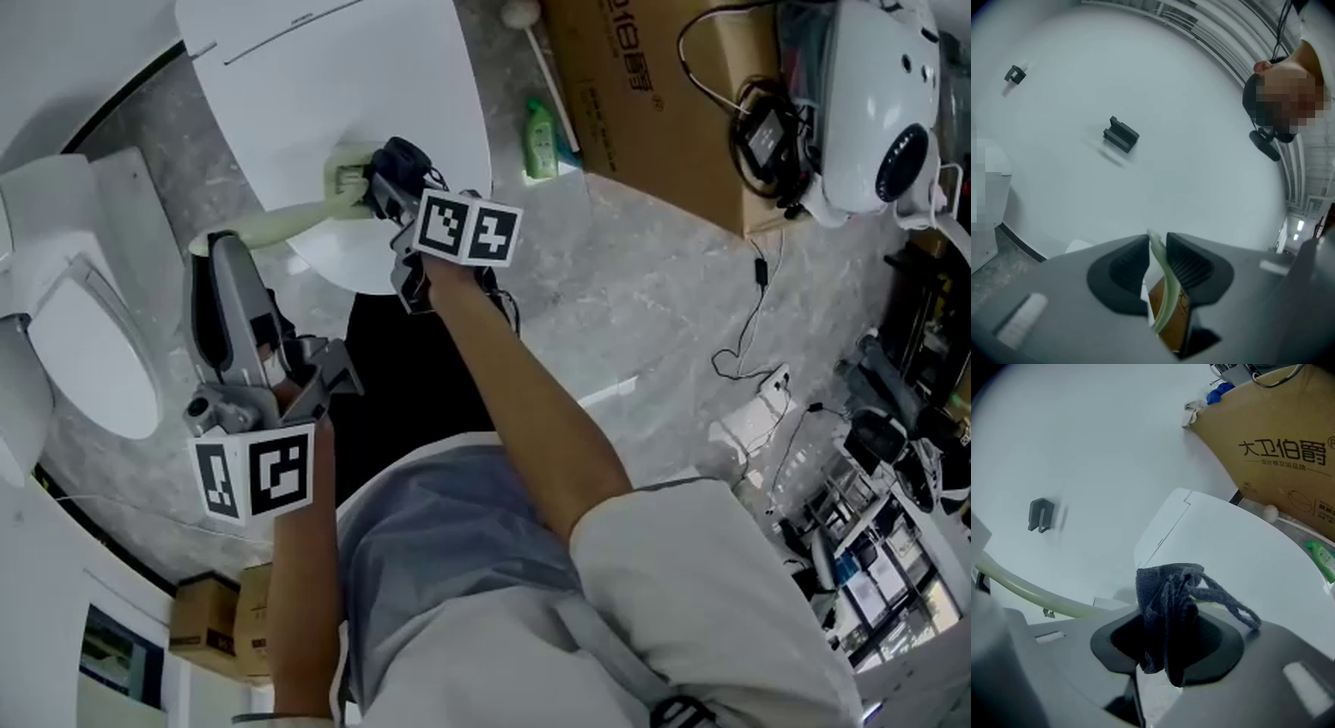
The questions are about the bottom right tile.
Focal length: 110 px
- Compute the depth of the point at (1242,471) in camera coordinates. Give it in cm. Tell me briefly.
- The z-distance from the camera to the point at (1242,471) is 40.5 centimetres.
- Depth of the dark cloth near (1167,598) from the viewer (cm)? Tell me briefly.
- From the lens, the dark cloth near (1167,598) is about 7.1 centimetres away.
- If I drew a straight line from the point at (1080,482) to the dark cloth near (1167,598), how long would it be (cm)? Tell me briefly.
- distance from the point at (1080,482) to the dark cloth near (1167,598) is roughly 66.1 centimetres
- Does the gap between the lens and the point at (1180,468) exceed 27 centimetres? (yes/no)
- Yes.
